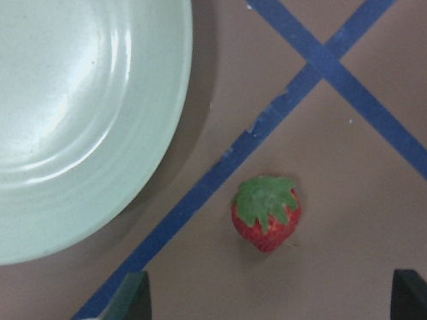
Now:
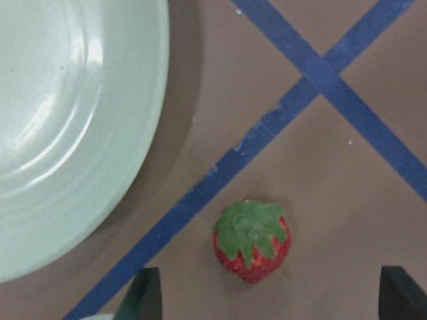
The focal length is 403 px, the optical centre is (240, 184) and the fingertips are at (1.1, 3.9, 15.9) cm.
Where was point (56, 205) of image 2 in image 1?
[89, 187]
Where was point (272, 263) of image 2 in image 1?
[286, 229]
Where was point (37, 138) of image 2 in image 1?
[71, 128]
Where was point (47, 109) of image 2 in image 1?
[80, 101]
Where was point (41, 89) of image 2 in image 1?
[74, 83]
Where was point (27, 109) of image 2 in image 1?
[61, 101]
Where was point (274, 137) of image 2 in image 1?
[283, 119]
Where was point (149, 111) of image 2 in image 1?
[175, 96]
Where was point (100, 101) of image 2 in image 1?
[127, 92]
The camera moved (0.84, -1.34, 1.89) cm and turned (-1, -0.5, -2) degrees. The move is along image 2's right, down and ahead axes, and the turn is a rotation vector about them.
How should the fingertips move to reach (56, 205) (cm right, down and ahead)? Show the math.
In image 1: (89, 187)
Lens distortion: small
Without the rotation = (89, 187) rotated by (1, 0.5, 2) degrees = (93, 175)
Disparity in x = 93 - 56 = 37 px
Pixels from centre = 93 - 240 = -147 px
Depth = (focal length * move right - pixels from centre * move ahead) / disparity = (403 * 0.84 - (-147) * 1.89) / 37 = (338.52 - (-277.83)) / 37 = 616.35 / 37 = 16.7 cm
Right of the camera = (x - centre x) * depth / focal length = (56 - 240) * 16.7 / 403 = -7.6 cm
Down from the camera = (y - centre y) * depth / focal length = (205 - 184) * 16.7 / 403 = 0.9 cm
From the fingertips = (right, down, depth) - fingertips = (-7.6, 0.9, 16.7) - (1.1, 3.9, 15.9) = (-8.7, -3.0, 0.8) cm
Between the fingers? no
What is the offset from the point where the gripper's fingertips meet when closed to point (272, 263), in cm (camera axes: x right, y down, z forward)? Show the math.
In image 1: (286, 229)
Lens distortion: small
Without the rotation = (286, 229) rotated by (1, 0.5, 2) degrees = (288, 224)
Disparity in y = 224 - 263 = -39 px
Pixels from centre = 224 - 184 = 40 px
Depth = (focal length * move down - pixels from centre * move ahead) / disparity = (403 * (-1.34) - 40 * 1.89) / (-39) = (-540.02 - 75.6) / (-39) = -615.62 / (-39) = 15.8 cm
Right of the camera = (x - centre x) * depth / focal length = (272 - 240) * 15.8 / 403 = 1.3 cm
Down from the camera = (y - centre y) * depth / focal length = (263 - 184) * 15.8 / 403 = 3.1 cm
From the fingertips = (right, down, depth) - fingertips = (1.3, 3.1, 15.8) - (1.1, 3.9, 15.9) = (0.2, -0.8, -0.1) cm
Between the fingers? yes
